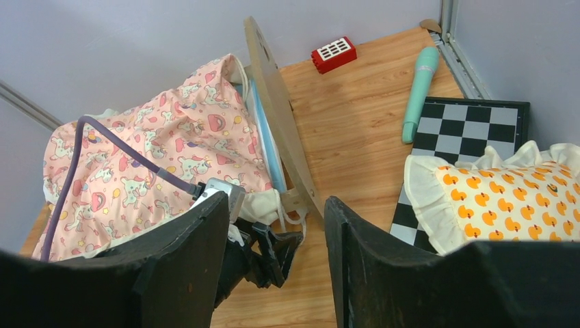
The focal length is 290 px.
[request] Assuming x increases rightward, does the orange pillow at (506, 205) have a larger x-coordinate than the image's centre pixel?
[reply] yes
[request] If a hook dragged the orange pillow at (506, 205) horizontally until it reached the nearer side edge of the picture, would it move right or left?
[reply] right
